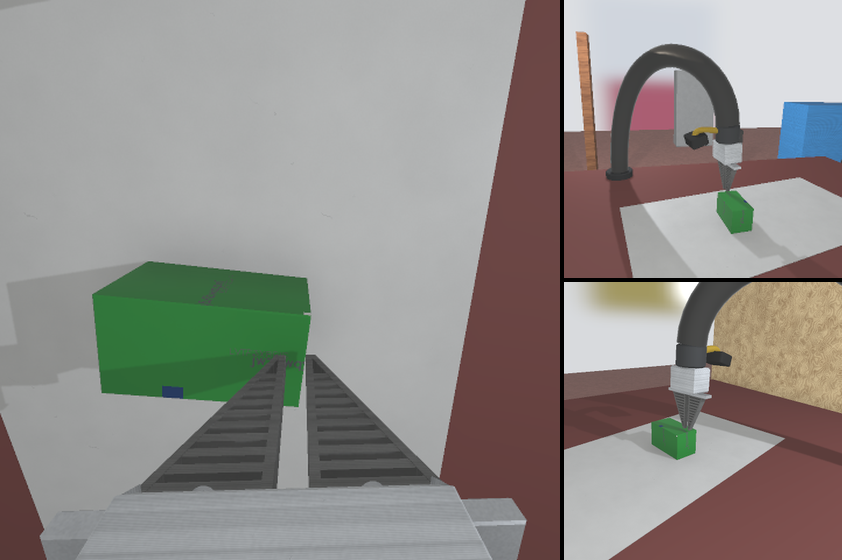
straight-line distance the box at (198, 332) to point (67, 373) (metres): 0.14
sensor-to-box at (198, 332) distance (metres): 0.15
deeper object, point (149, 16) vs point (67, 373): point (67, 373)
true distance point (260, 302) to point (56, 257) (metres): 0.13
